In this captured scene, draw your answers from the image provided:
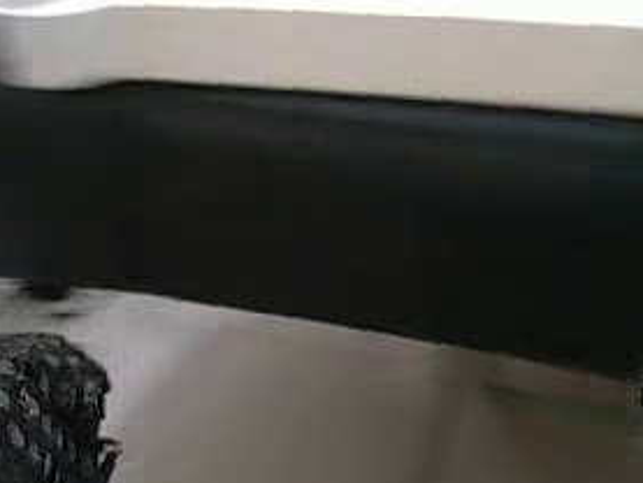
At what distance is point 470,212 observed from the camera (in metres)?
0.363

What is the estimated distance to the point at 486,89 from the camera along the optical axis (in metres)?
0.362

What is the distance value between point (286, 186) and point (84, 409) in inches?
11.78

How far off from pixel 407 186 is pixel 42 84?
0.585 feet

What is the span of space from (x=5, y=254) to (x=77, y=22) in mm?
123

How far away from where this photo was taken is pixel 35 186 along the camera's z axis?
0.443m

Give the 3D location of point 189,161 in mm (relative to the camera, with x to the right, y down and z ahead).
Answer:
(-57, -34, 406)

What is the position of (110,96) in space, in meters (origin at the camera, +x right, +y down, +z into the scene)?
(-0.094, -0.064, 0.419)

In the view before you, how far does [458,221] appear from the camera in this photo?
14.40 inches

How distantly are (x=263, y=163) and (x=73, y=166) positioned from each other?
0.098 meters

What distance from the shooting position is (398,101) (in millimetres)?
380

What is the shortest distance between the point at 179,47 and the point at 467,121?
0.126 meters

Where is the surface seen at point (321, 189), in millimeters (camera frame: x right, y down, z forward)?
(-1, -21, 385)

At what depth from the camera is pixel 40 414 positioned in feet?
0.278

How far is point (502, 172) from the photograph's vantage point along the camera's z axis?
35.5 centimetres

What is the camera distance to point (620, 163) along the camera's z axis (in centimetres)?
33.9

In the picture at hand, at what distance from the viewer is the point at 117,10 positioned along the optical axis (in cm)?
40.1

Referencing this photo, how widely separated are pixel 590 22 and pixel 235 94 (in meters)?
0.144
